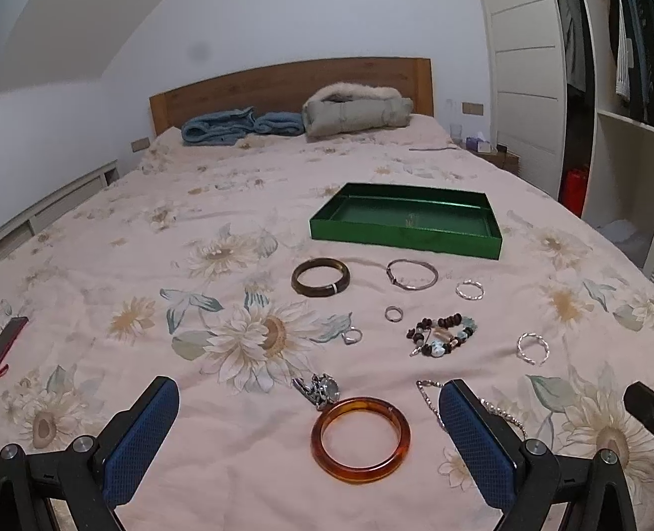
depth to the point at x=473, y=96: 173 centimeters.
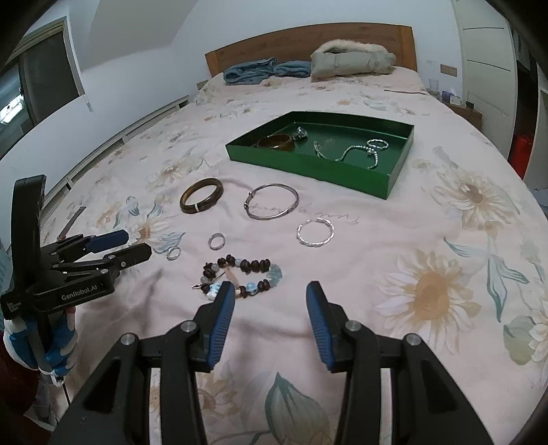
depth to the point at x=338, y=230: 21 centimeters.
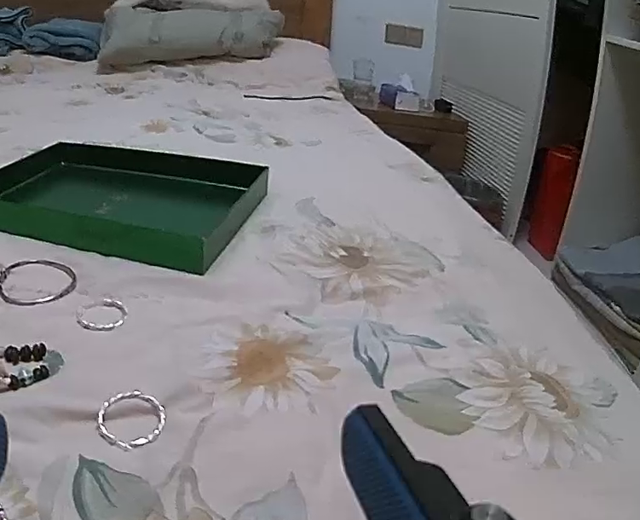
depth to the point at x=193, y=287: 42 centimeters.
